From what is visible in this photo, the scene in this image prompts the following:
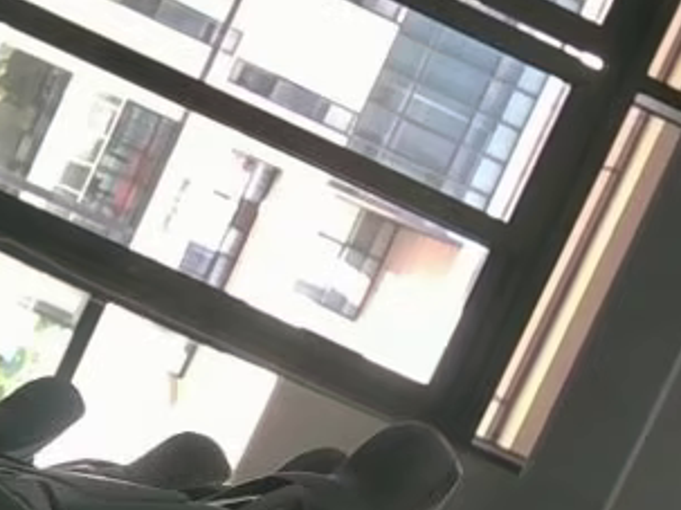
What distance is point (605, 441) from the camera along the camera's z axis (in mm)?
2640

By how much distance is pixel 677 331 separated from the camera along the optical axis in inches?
104.25

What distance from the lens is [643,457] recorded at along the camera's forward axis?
2635 mm

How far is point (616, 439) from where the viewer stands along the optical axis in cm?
263.9
